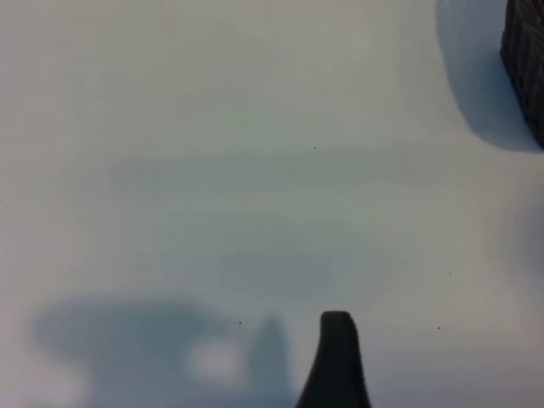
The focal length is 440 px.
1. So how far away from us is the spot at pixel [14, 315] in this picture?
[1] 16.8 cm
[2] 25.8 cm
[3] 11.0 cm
2
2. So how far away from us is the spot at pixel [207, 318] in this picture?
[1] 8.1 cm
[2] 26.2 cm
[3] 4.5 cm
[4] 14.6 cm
2
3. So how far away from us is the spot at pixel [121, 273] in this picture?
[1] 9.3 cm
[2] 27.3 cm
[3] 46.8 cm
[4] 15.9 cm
2
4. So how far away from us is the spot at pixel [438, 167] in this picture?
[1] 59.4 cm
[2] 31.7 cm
2
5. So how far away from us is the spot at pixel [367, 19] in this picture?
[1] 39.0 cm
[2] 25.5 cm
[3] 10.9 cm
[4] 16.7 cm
1
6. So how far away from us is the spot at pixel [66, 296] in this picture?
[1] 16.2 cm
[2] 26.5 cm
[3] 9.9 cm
2
